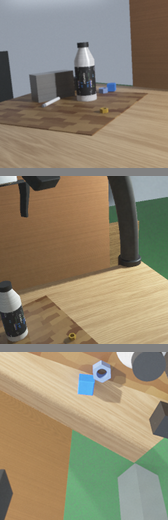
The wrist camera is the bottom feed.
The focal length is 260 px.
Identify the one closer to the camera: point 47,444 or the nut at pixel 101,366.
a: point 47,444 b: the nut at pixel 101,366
b
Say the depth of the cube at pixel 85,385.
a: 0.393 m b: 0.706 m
a
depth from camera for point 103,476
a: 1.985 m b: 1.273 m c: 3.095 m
a
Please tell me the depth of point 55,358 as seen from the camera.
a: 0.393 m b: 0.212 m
a
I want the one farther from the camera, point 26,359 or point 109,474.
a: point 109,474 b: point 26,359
a
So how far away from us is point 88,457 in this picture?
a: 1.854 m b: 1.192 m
a
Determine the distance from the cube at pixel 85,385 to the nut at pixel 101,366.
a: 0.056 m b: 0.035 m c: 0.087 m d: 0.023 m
b
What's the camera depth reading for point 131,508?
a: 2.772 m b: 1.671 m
b
